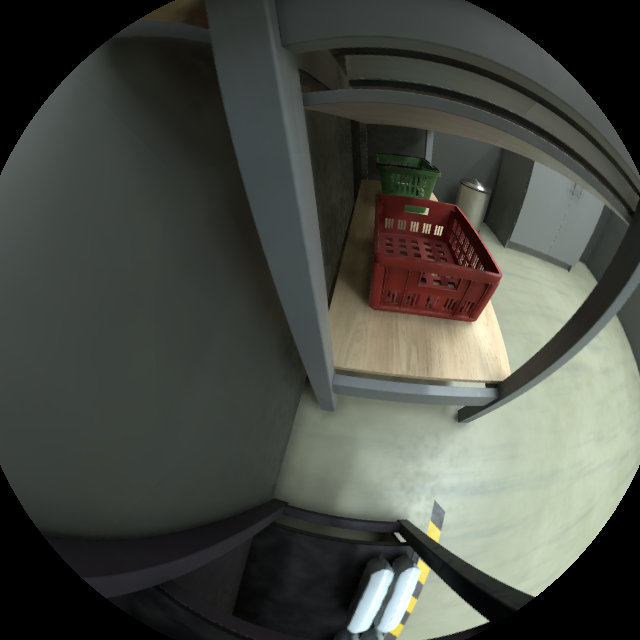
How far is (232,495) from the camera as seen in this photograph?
25.8 centimetres

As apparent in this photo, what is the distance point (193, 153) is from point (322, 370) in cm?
36.1

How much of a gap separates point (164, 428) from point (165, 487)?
76 mm

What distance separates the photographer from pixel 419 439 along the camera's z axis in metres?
0.516

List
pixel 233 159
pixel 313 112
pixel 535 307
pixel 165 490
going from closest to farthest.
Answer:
pixel 165 490 → pixel 233 159 → pixel 313 112 → pixel 535 307

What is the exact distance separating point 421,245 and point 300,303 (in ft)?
2.083

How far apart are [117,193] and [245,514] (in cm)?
49.9

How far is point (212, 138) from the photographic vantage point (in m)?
0.149

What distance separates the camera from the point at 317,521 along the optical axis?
36.8 centimetres

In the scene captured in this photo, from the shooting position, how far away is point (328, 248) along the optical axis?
796 mm

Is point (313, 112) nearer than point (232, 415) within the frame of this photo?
No

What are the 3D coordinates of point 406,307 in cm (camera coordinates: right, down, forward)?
(21.0, -3.0, 48.4)

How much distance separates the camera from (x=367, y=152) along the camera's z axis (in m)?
1.191

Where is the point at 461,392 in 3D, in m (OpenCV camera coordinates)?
(0.312, 0.160, 0.376)

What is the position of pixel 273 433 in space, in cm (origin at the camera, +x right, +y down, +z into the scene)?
(-10.9, 26.6, 43.9)

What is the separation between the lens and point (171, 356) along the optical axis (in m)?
0.165

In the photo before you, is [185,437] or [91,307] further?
[185,437]

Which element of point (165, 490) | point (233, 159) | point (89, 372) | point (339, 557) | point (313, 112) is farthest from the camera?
point (313, 112)

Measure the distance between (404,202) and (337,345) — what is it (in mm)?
542

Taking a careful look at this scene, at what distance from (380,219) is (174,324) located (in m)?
0.715

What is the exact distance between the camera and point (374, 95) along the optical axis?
87 millimetres

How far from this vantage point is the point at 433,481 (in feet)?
1.396

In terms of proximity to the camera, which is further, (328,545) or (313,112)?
(313,112)
